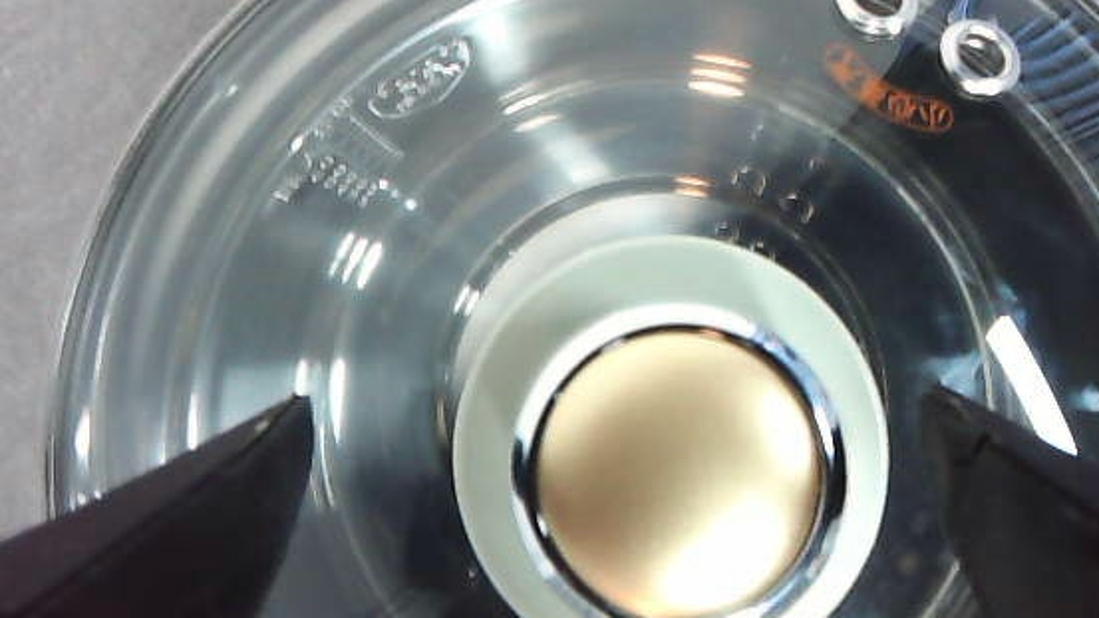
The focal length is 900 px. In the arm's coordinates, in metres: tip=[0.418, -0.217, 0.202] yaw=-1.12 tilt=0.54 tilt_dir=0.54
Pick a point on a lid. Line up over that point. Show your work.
Lid: at (625, 259)
Spot straight below the gripper: (618, 419)
Error right in the picture ~ 0.001 m
Error up in the picture ~ 0.024 m
Picture right, in the arm's axes = (cos(yaw), sin(yaw)) = (cos(-1.12), sin(-1.12)) = (0.436, -0.900)
Picture up, in the arm's axes = (-sin(yaw), cos(yaw)) = (0.900, 0.436)
Move = error right * picture right + error up * picture up = 0.001 * (0.436, -0.900) + 0.024 * (0.900, 0.436) = (0.022, 0.010) m
Target = tip + move = (0.418, -0.217) + (0.022, 0.010) = (0.440, -0.207) m
Distance to move = sqrt(0.022**2 + 0.010**2) = 0.024 m
Lined up before moving (within 0.02 m)? 0.024 >= 0.02, so no
